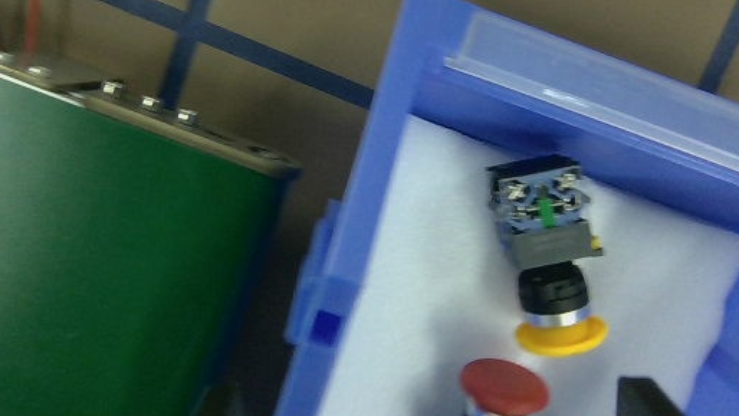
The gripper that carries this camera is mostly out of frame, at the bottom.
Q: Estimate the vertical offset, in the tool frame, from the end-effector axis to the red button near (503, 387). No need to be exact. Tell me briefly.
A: It's 5 centimetres down in the gripper's frame.
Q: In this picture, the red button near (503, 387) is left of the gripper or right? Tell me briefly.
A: Looks like right.
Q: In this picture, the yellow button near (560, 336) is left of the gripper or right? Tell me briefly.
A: Looks like right.
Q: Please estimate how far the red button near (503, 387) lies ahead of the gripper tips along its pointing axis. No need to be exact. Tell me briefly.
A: 12 centimetres forward.
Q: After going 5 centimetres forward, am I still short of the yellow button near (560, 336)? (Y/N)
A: Y.
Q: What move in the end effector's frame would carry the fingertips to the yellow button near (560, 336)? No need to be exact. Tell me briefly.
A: Go 7 centimetres right, 3 centimetres down and 12 centimetres forward.
